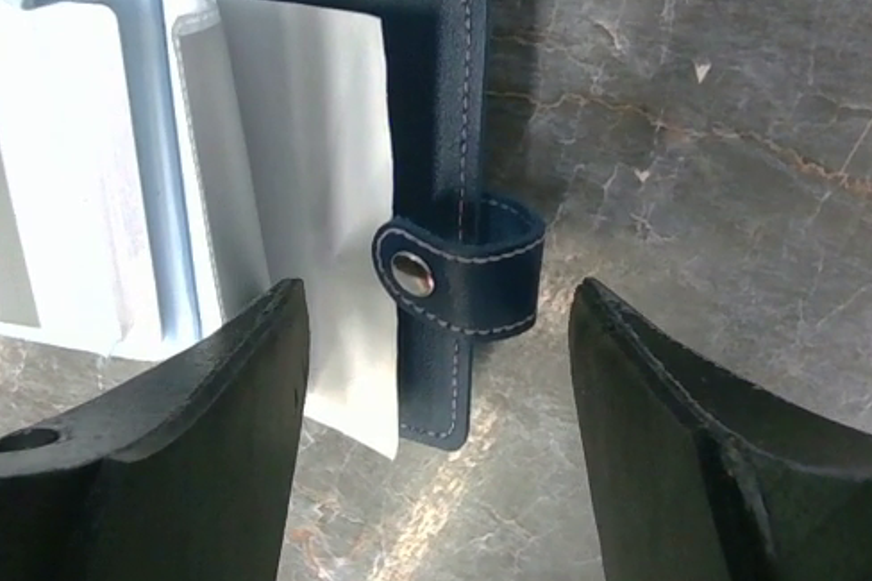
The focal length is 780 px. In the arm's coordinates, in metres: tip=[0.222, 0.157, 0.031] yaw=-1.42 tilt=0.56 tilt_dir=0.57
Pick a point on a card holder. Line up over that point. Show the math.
Card holder: at (458, 247)
Where the gripper would land: (438, 293)
Error right in the picture: about 0.005 m
Error up in the picture: about 0.012 m
Picture right, in the arm's axes = (cos(yaw), sin(yaw)) = (cos(-1.42), sin(-1.42)) = (0.150, -0.989)
Picture up, in the arm's axes = (-sin(yaw), cos(yaw)) = (0.989, 0.150)
Move = error right * picture right + error up * picture up = 0.005 * (0.150, -0.989) + 0.012 * (0.989, 0.150) = (0.013, -0.003) m
Target = tip + move = (0.222, 0.157) + (0.013, -0.003) = (0.235, 0.154) m
Length of the move = sqrt(0.013^2 + (-0.003)^2) = 0.013 m
Lined up to begin with (within 0.02 m)? 0.013 < 0.02, so yes
